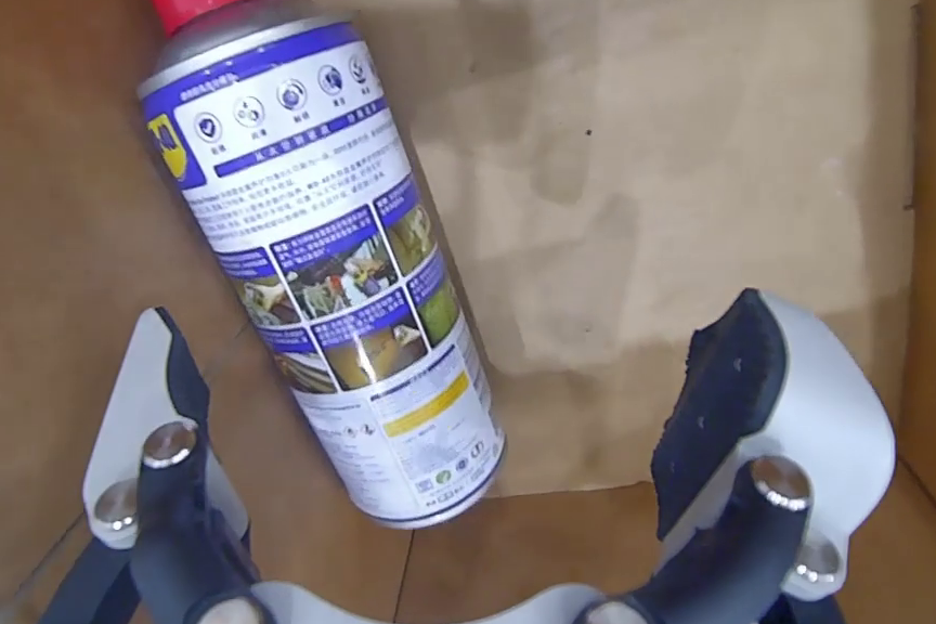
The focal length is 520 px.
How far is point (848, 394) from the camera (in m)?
0.07
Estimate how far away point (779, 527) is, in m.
0.06
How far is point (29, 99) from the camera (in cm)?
11.1
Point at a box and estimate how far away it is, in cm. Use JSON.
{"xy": [692, 2], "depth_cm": 14.7}
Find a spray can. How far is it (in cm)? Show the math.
Pixel: (312, 232)
Edge pixels: (209, 245), (412, 166)
Span in the image = √((412 − 209)² + (245 − 166)²) = 218 px
True span ≈ 5.9 cm
Depth = focal length × true span ÷ span in the image = 520 × 5.9 ÷ 218 = 14.1 cm
